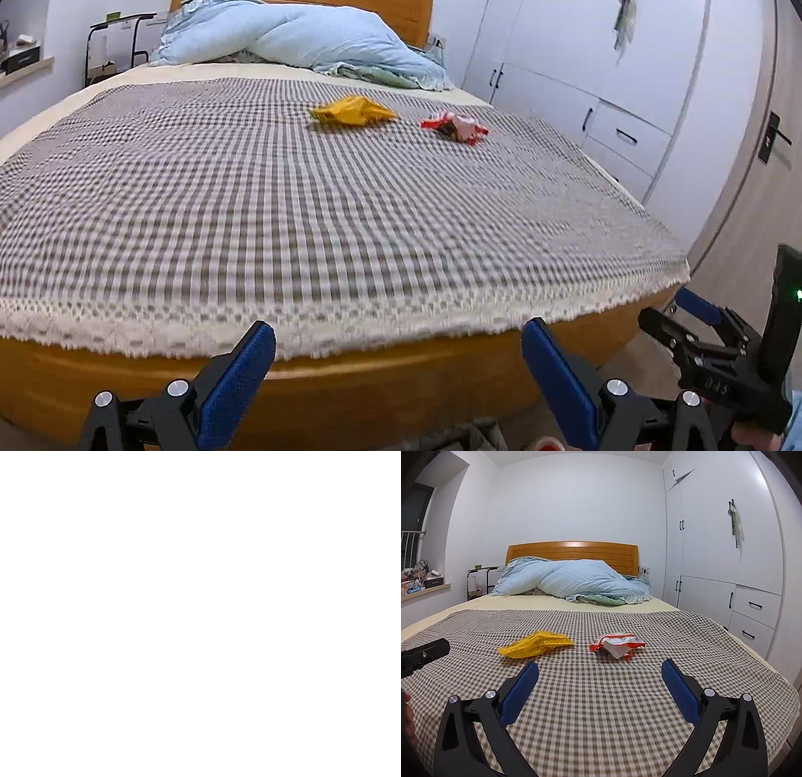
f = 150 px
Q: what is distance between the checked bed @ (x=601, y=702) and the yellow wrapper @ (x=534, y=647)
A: Approx. 8.6 in
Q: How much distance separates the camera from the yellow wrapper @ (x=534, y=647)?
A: Approx. 14.2 in
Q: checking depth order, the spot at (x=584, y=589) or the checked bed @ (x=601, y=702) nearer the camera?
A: The checked bed @ (x=601, y=702)
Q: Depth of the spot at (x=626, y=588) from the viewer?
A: Approx. 42.0 in
